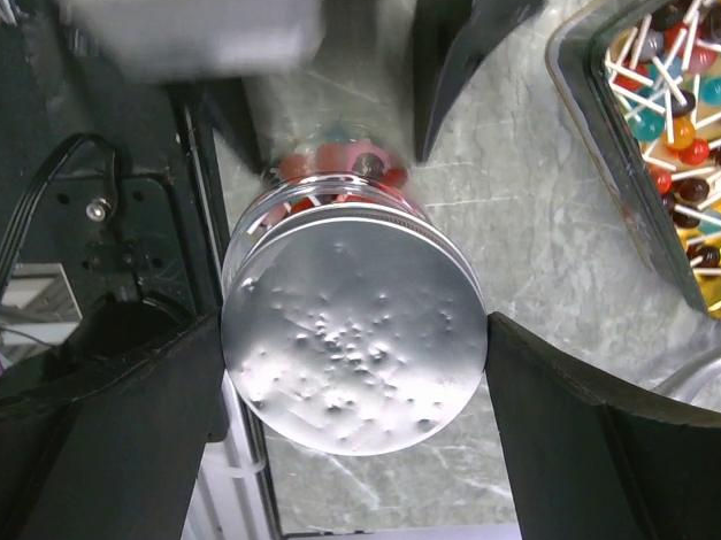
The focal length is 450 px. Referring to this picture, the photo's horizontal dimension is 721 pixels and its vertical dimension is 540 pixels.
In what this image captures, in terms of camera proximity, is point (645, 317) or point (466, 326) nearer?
point (466, 326)

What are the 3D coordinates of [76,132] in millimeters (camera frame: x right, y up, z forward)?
(-145, 70, 231)

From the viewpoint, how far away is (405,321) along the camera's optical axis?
0.134 meters

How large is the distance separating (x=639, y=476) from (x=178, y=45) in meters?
0.100

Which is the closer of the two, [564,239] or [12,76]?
[12,76]

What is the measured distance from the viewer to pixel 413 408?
145 millimetres

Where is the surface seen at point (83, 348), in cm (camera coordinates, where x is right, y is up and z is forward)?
(-13.5, -3.8, 22.1)

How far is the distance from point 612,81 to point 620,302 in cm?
14.8

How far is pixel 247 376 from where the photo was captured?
142 mm

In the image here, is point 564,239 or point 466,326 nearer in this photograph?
point 466,326

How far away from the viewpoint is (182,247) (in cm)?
26.2

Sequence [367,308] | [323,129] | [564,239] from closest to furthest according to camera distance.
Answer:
[367,308]
[323,129]
[564,239]

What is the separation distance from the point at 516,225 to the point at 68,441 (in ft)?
0.797

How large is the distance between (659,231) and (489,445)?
0.214 meters

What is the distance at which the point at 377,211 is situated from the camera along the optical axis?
0.132 m

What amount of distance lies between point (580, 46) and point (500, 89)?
4.6 centimetres

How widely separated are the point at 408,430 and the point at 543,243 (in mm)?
170

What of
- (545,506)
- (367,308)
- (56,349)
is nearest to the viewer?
(545,506)

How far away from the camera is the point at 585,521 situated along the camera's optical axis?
7.6 centimetres

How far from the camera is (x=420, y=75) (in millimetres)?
200

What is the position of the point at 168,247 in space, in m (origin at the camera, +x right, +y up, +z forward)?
(-0.110, 0.013, 0.259)

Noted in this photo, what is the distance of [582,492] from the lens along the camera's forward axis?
0.077 metres

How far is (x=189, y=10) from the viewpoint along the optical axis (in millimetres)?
74
